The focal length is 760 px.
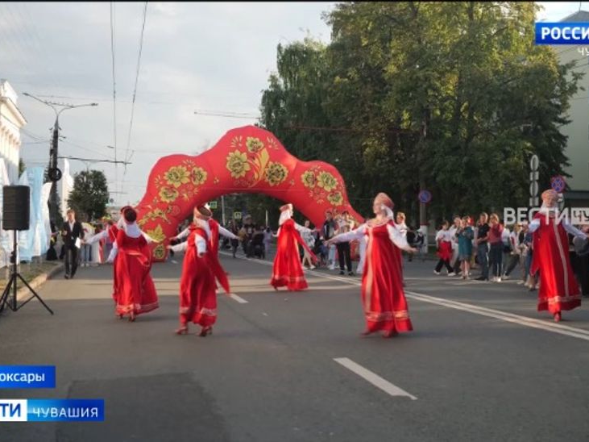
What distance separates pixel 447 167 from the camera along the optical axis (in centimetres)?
3566

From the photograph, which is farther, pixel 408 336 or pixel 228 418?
pixel 408 336

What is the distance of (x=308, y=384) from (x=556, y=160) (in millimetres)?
41505

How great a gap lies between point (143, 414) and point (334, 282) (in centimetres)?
1407

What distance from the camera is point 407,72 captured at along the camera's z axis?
32859mm

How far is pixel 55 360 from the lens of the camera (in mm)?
8352

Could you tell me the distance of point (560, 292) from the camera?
1149 cm

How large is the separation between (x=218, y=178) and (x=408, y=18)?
1232 centimetres

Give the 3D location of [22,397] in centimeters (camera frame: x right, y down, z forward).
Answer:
(-238, 154, 663)

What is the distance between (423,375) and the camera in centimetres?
734

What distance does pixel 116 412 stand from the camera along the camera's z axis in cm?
600

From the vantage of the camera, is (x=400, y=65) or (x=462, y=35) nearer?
(x=462, y=35)

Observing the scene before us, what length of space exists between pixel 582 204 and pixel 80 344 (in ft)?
195

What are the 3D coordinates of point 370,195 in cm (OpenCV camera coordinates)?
(465, -156, 4639)

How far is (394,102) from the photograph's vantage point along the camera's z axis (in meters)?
35.4

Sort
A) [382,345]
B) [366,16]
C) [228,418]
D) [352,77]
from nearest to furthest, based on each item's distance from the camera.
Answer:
1. [228,418]
2. [366,16]
3. [382,345]
4. [352,77]

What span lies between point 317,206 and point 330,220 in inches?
241

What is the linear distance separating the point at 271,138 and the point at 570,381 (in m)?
25.4

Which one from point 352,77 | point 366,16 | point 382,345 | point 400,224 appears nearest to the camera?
point 366,16

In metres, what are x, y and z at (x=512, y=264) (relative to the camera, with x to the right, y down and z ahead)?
(5.95, 1.18, 20.67)

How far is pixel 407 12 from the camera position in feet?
56.4

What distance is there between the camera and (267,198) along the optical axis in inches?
2310

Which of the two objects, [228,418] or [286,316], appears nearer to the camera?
[228,418]
